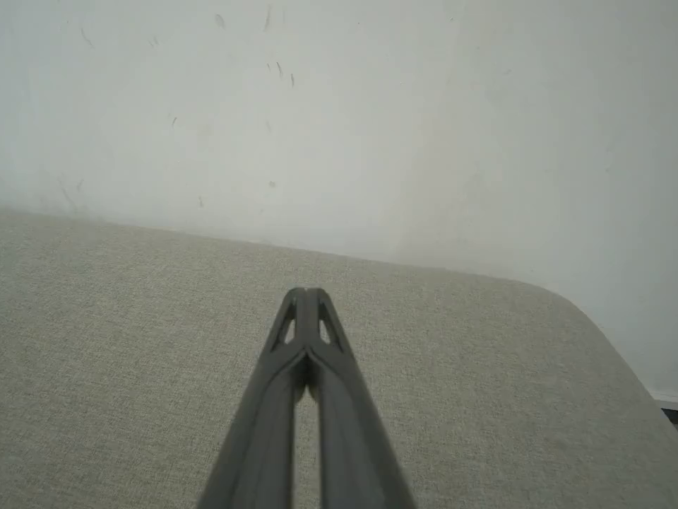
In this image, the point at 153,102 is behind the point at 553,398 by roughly 17.5 cm.
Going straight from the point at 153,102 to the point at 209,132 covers 9.1 cm.
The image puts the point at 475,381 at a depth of 30.6 cm.
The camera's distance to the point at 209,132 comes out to 50.4 cm.
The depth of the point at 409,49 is 43.2 cm.
